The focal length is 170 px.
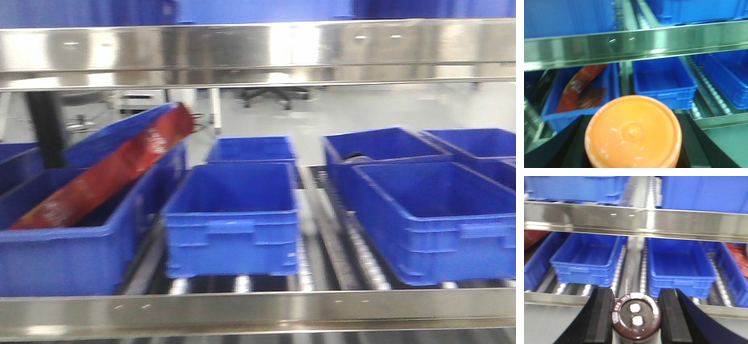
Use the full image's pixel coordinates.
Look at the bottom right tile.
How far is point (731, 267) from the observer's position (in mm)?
896

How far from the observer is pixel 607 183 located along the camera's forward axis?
23.49 inches

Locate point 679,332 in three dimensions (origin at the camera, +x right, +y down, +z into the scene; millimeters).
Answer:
(20, 36, 81)

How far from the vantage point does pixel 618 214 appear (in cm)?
58.3

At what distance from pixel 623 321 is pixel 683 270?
1117 mm

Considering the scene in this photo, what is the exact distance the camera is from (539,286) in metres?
1.061

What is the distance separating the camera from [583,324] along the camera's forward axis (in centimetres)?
8.2

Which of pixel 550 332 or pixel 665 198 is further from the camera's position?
pixel 550 332

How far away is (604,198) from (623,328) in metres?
0.589

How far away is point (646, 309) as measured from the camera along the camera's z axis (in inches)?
4.00

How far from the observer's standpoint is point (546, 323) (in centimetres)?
113.7

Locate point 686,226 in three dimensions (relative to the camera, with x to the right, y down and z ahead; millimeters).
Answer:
(172, -97, 591)

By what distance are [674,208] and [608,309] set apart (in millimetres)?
534

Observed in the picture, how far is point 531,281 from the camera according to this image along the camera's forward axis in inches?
39.99

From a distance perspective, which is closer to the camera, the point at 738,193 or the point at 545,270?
the point at 738,193

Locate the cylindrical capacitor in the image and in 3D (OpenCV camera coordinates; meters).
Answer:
[634,316], at (0.000, 0.034, 0.098)

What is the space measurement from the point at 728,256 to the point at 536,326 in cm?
132.0
